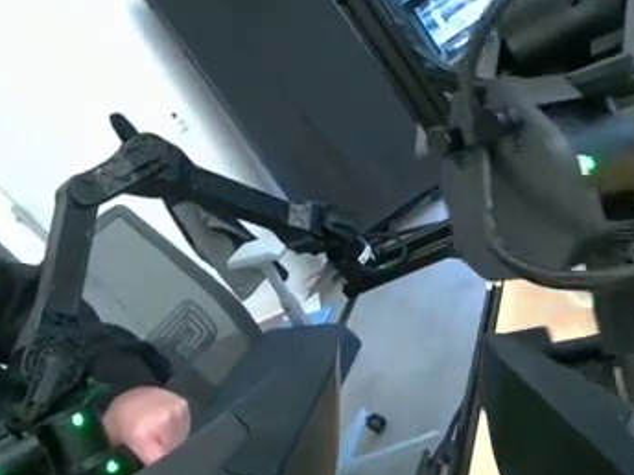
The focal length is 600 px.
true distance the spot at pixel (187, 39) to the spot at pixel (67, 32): 0.6 m
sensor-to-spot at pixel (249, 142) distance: 3.5 m
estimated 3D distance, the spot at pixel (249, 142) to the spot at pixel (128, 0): 1.0 m
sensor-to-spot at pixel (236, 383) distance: 1.8 m
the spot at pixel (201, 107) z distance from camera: 3.5 m
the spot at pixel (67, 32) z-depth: 3.2 m
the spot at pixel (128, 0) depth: 3.4 m
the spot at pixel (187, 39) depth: 3.4 m
